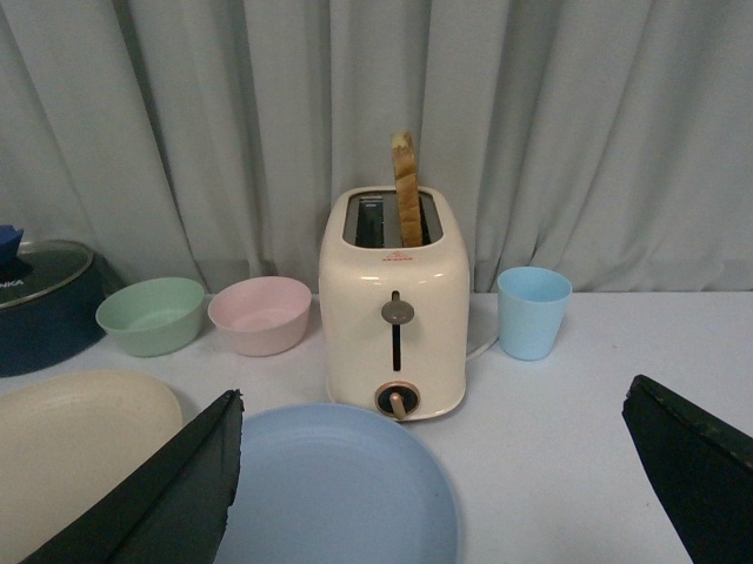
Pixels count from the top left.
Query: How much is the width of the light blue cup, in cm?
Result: Close to 6.6cm.
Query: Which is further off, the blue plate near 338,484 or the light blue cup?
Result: The light blue cup is the more distant one.
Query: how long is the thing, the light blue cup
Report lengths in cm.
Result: 10.3cm end to end.
